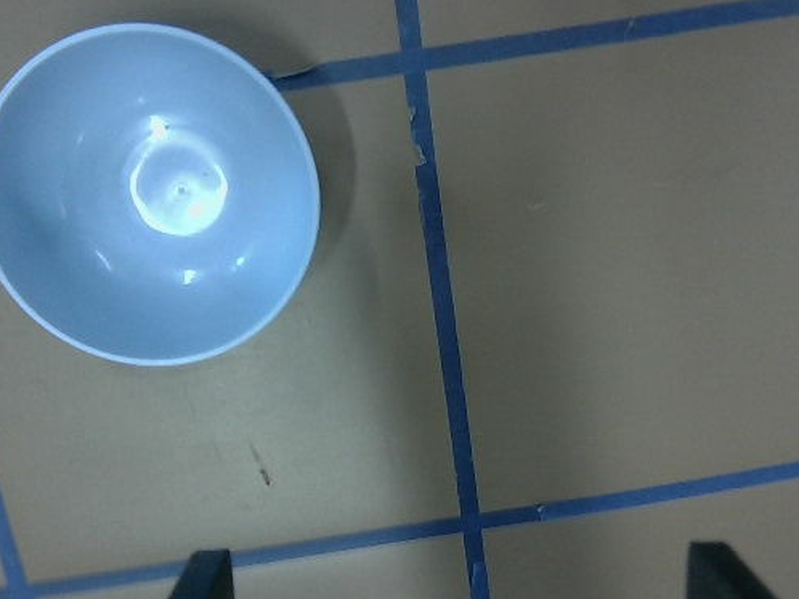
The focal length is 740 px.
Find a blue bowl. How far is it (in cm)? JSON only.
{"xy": [145, 180], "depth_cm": 34.6}
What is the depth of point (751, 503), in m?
0.405
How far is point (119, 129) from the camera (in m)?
0.334
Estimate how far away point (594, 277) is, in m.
0.370
